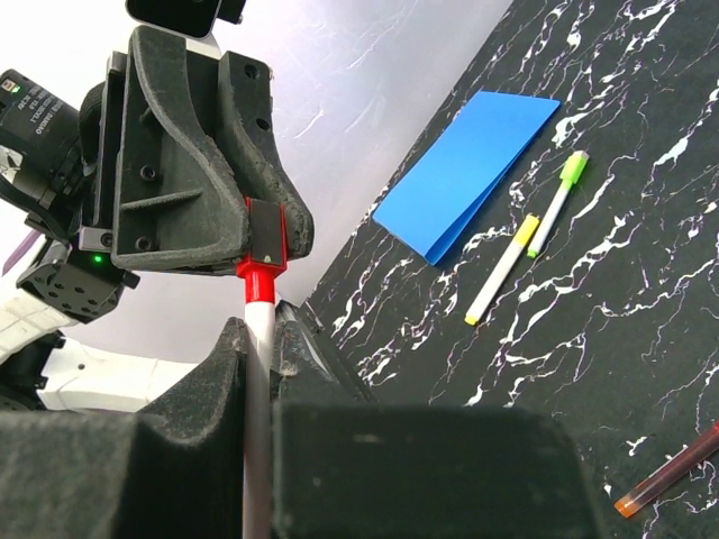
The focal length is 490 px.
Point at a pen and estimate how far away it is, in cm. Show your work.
Position in the image: (573, 167)
Opposite edges: (528, 255), (581, 152)
Apparent size = sqrt((581 - 528)^2 + (255 - 152)^2) = 116 px
Real size: about 11.1 cm
Distance = focal length * real size / apparent size = 490 * 11.1 / 116 = 46.9 cm
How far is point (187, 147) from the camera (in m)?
0.172
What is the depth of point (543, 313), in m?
0.428
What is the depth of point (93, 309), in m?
0.344
